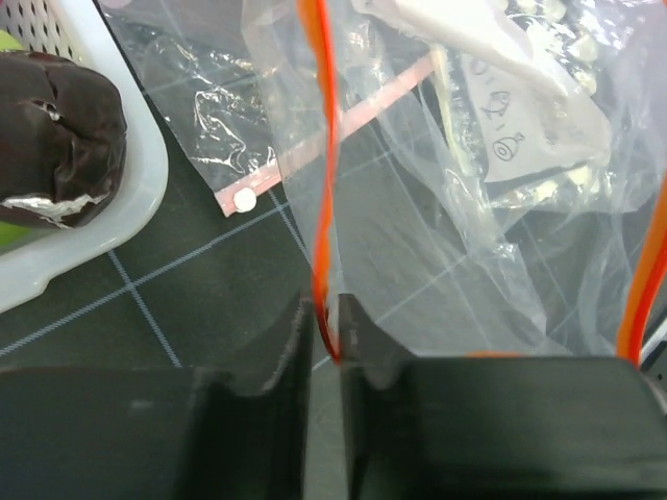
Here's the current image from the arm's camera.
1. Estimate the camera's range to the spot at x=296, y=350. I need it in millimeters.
Somewhere near 90 millimeters.
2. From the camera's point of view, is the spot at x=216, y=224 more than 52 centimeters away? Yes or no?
no
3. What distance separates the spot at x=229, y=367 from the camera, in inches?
It's 3.1 inches away.
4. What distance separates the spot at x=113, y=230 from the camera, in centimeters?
Roughly 15.0 centimeters.
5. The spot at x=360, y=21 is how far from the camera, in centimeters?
33.5 centimeters from the camera.
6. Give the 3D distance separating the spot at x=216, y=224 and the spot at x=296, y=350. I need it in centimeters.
Approximately 19.7 centimeters.
